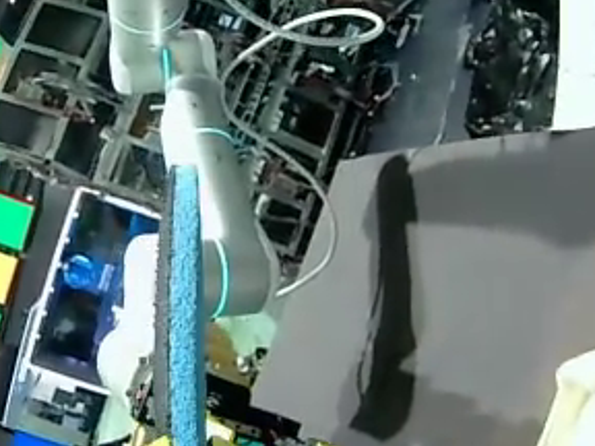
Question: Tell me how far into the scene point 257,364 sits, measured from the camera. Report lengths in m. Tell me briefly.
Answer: The z-distance from the camera to point 257,364 is 2.852 meters.

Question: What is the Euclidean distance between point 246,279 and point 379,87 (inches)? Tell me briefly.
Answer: Measured in 3D, the distance from point 246,279 to point 379,87 is 101.1 inches.

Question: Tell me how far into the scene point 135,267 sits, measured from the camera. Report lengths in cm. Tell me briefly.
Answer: Along the camera's viewing axis, point 135,267 is 43.3 centimeters out.

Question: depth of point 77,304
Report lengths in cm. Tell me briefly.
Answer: The estimated depth of point 77,304 from the camera is 602.8 centimeters.

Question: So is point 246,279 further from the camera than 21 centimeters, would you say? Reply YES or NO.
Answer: YES

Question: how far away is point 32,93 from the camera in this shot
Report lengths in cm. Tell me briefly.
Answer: The distance from the camera to point 32,93 is 190.8 centimeters.

